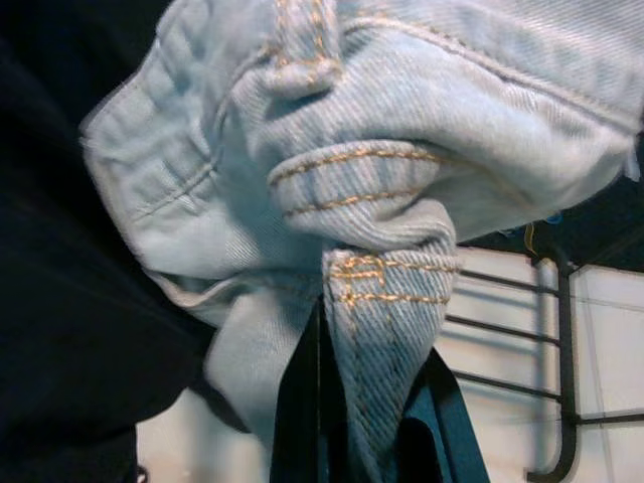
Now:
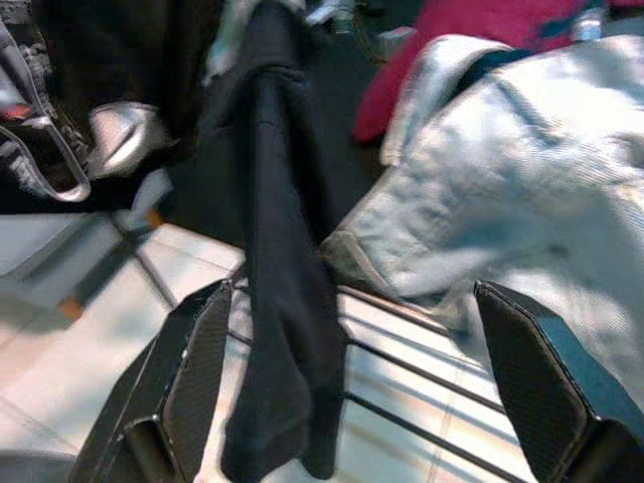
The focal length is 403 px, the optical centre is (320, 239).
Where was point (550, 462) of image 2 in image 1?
on the gripper
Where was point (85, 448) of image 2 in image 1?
on the gripper
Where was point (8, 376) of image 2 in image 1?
out of view
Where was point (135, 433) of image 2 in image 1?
on the gripper
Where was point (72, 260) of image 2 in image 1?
out of view
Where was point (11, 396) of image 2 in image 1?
out of view
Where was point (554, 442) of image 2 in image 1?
on the gripper
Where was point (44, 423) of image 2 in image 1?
out of view
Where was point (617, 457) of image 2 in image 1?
on the gripper
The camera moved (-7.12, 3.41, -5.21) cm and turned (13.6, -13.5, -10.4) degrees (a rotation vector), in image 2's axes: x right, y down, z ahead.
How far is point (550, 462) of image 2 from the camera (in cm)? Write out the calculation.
Same point in image 1: it moves with the camera, so can't triangulate
Estimated depth ≈ 7.9 cm
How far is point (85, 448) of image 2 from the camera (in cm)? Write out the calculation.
Same point in image 1: it moves with the camera, so can't triangulate
Estimated depth ≈ 6.7 cm
